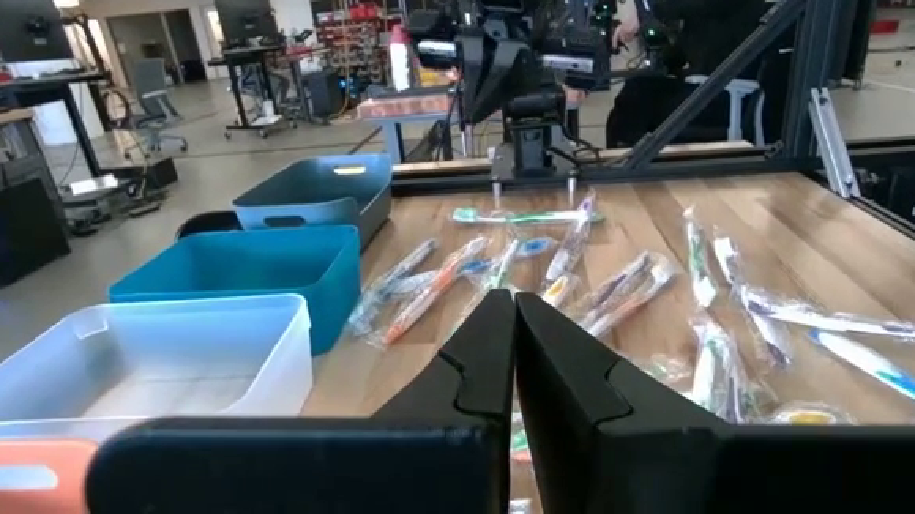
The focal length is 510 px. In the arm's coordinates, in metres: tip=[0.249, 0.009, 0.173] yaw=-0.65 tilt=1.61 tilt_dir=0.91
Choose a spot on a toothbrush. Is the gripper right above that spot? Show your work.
Toothbrush: at (847, 349)
Spot straight below the gripper: below the picture
Gap right in the picture ≈ 0.240 m
Gap up in the picture ≈ 0.210 m
Picture right, in the arm's axes = (cos(yaw), sin(yaw)) = (cos(-0.65), sin(-0.65)) = (0.796, -0.605)
Picture up, in the arm's axes = (-sin(yaw), cos(yaw)) = (0.605, 0.796)
Move = gap right · picture right + gap up · picture up = 0.240 · (0.796, -0.605) + 0.210 · (0.605, 0.796) = (0.318, 0.022) m
New position = tip + move = (0.249, 0.009) + (0.318, 0.022) = (0.567, 0.031) m
Length of the move = √(0.318² + 0.022²) = 0.319 m
Lined up (within 0.02 m)? 0.319 ≥ 0.02, so no
